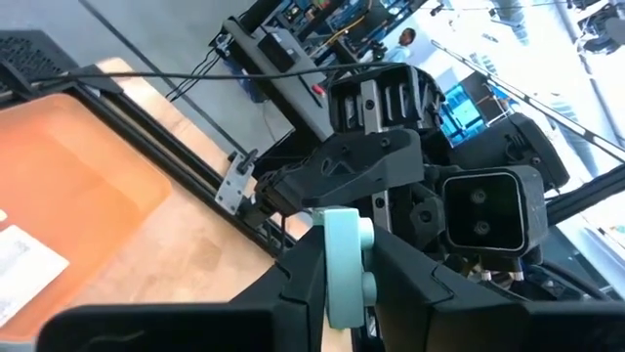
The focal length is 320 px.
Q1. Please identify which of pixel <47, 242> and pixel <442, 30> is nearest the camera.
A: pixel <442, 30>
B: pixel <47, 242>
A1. B: pixel <47, 242>

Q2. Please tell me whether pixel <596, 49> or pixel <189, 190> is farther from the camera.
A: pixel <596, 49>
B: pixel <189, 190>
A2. A: pixel <596, 49>

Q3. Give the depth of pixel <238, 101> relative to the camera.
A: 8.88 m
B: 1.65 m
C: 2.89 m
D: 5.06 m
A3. C: 2.89 m

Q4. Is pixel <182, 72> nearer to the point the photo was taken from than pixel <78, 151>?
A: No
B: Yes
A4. A: No

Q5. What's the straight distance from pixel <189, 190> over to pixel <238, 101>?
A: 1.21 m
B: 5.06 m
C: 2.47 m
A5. C: 2.47 m

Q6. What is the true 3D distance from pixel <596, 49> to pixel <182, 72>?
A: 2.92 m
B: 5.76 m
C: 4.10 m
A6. C: 4.10 m

